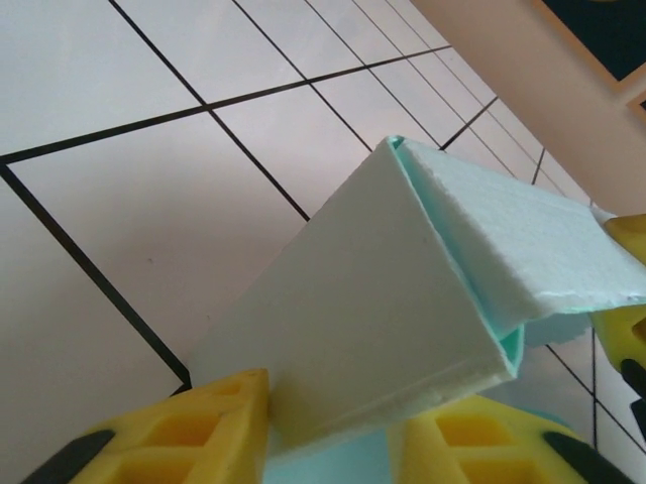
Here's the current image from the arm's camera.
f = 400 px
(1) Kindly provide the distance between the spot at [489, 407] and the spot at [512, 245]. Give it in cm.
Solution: 3.1 cm
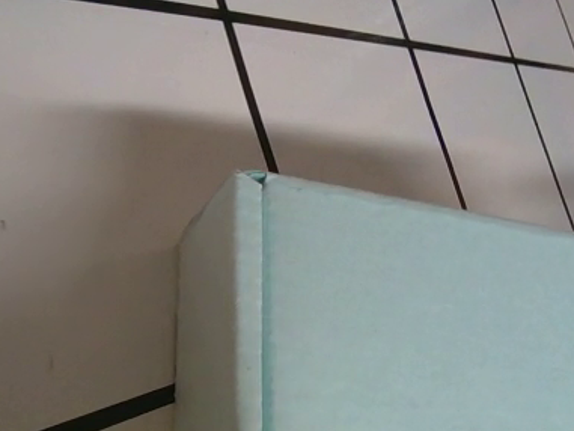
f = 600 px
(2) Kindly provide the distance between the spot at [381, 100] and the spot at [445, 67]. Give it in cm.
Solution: 5.9 cm
